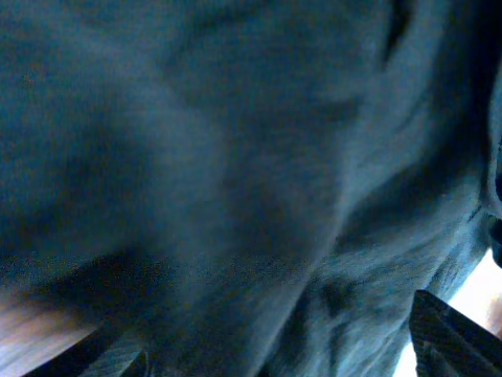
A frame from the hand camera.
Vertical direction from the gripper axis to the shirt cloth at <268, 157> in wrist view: up
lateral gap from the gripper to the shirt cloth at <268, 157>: left 5 millimeters
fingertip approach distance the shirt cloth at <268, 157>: 15 millimeters
